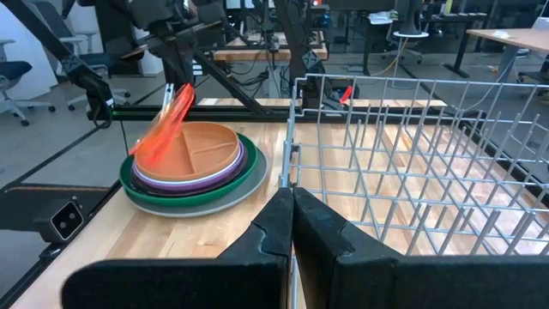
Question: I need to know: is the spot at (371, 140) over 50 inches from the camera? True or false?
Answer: False

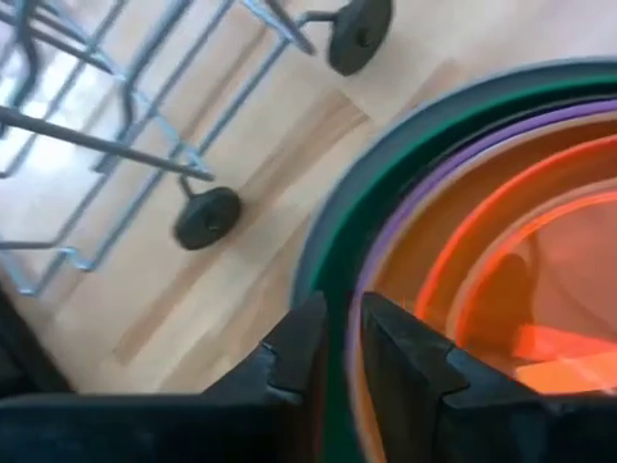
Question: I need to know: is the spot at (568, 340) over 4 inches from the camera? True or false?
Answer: True

